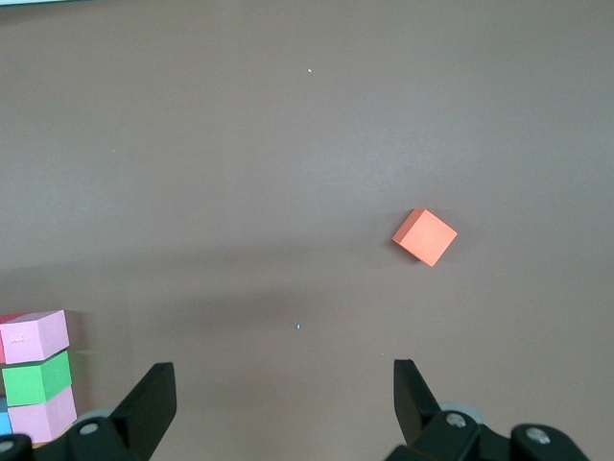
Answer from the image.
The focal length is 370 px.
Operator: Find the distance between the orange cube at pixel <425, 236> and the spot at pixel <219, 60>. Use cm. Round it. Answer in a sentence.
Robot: In the real scene, the orange cube at pixel <425, 236> and the spot at pixel <219, 60> are separated by 41 centimetres, point to point.
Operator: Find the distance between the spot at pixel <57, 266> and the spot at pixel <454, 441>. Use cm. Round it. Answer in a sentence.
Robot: In the real scene, the spot at pixel <57, 266> and the spot at pixel <454, 441> are separated by 69 centimetres, point to point.
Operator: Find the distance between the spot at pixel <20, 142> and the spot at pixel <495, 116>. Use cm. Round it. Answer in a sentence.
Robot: In the real scene, the spot at pixel <20, 142> and the spot at pixel <495, 116> are separated by 76 centimetres, point to point.
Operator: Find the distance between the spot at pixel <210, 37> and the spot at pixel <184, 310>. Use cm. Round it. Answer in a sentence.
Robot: In the real scene, the spot at pixel <210, 37> and the spot at pixel <184, 310> are separated by 44 centimetres, point to point.
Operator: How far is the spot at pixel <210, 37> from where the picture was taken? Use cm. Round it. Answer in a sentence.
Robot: From the viewpoint of this photo, the spot at pixel <210, 37> is 58 centimetres away.
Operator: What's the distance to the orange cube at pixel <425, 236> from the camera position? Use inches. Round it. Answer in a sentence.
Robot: The range from the camera to the orange cube at pixel <425, 236> is 21 inches.
